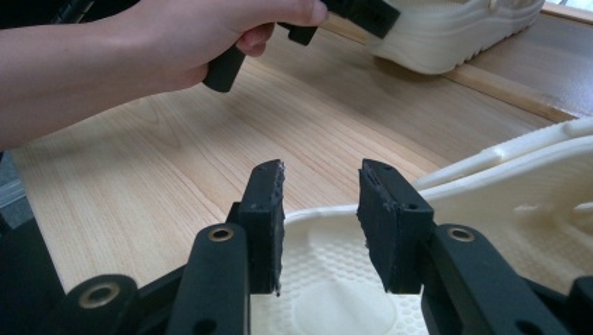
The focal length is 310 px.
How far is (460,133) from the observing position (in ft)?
0.776

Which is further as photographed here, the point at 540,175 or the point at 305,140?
the point at 305,140

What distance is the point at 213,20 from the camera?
0.633 ft

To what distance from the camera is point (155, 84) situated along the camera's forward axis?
214mm

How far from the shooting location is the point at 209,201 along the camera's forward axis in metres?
0.200

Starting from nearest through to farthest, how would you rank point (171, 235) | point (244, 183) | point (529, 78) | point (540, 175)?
point (540, 175) → point (171, 235) → point (244, 183) → point (529, 78)

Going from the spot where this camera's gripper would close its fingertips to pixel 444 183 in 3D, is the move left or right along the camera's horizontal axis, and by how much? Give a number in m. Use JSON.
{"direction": "right", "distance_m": 0.039}

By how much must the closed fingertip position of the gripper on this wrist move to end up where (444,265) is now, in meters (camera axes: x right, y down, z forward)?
(0.023, 0.014, -0.048)

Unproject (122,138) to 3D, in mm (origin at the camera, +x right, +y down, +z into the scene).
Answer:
(-140, -23, 244)

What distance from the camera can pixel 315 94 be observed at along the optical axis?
0.905ft

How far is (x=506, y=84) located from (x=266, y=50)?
0.233m

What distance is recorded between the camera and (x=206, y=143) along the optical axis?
9.35 inches

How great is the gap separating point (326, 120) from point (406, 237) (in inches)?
7.27

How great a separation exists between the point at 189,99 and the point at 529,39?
36.2 centimetres

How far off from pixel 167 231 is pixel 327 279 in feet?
0.333

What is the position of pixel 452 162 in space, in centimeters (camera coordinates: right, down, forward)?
(11.2, -0.3, 21.6)

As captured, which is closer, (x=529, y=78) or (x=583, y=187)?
(x=583, y=187)

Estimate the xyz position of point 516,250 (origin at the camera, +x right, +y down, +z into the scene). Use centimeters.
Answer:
(12.4, 4.7, 16.9)

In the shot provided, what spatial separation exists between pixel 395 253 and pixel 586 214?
17.0 cm

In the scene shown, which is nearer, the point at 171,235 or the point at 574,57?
the point at 171,235

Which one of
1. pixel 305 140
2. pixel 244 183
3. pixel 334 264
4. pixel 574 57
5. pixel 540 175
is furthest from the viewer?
pixel 574 57

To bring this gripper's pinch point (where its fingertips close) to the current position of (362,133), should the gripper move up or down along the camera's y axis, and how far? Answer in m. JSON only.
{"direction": "up", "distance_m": 0.033}

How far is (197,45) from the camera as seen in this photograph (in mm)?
199

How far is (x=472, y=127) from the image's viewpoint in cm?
24.0

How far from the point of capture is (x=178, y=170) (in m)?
0.219

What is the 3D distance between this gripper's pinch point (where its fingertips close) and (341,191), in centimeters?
9.2
